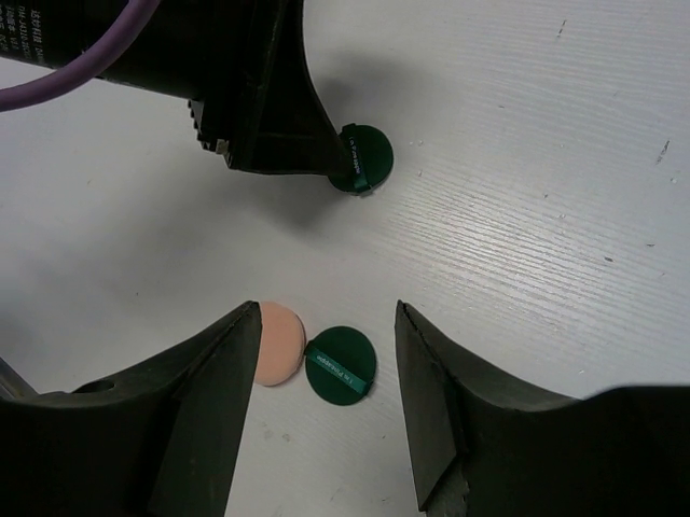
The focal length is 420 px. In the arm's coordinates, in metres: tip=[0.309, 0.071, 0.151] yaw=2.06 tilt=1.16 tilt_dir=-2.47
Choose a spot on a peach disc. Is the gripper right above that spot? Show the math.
Peach disc: at (275, 343)
Where the gripper would land: (415, 337)
Error right in the picture ≈ -0.101 m
Error up in the picture ≈ -0.003 m
Picture right, in the arm's axes = (cos(yaw), sin(yaw)) = (cos(2.06), sin(2.06)) = (-0.470, 0.883)
Picture up, in the arm's axes = (-sin(yaw), cos(yaw)) = (-0.883, -0.470)
Move = error right × picture right + error up × picture up = -0.101 × (-0.470, 0.883) + (-0.003) × (-0.883, -0.470) = (0.050, -0.088) m
Goal = tip + move = (0.309, 0.071) + (0.050, -0.088) = (0.359, -0.017) m
Length of the move = √(0.050² + (-0.088)²) = 0.101 m
Lined up (within 0.02 m)? 0.101 ≥ 0.02, so no
